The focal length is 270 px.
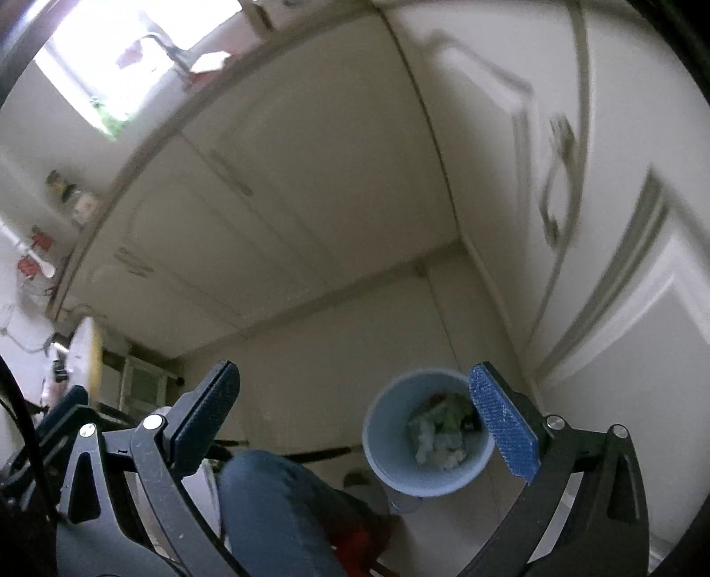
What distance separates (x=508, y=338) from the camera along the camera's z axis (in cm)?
61.1

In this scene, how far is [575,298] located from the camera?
214 mm

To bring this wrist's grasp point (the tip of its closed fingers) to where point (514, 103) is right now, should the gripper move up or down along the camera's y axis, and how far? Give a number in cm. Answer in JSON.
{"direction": "up", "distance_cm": 19.7}

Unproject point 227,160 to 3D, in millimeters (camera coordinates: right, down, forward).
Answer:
(-237, -246, 452)

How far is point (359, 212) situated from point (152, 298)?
0.713 m

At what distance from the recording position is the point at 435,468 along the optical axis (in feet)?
1.579

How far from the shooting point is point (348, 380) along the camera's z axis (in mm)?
759

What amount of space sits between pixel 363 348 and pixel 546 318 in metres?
0.548

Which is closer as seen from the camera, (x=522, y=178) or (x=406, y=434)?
(x=522, y=178)

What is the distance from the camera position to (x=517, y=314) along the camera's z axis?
47.5cm

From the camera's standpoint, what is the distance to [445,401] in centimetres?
55.4

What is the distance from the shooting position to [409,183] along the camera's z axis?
0.571 m

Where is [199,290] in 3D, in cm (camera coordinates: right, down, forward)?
(-45.9, 1.3, 74.7)

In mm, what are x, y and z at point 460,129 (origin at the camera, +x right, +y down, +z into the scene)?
(163, -230, 329)

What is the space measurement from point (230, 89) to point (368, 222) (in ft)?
1.422

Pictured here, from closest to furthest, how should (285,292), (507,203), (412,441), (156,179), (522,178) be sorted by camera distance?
(522,178) < (507,203) < (156,179) < (412,441) < (285,292)

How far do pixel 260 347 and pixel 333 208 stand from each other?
616 mm

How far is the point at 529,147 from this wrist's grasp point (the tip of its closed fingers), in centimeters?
23.9

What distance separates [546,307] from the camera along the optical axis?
0.309m

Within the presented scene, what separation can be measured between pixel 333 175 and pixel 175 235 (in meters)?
0.410

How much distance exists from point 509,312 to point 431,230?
300mm

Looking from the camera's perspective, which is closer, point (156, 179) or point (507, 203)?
point (507, 203)

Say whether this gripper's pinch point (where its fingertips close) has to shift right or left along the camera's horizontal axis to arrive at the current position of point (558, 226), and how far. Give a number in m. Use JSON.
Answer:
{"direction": "right", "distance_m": 0.198}

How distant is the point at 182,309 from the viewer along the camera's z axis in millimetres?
801

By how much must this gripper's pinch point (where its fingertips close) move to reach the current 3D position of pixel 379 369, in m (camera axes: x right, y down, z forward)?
(0.081, 0.197, 0.606)

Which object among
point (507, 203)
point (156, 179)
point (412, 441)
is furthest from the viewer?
point (412, 441)

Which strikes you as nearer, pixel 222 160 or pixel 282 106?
pixel 282 106
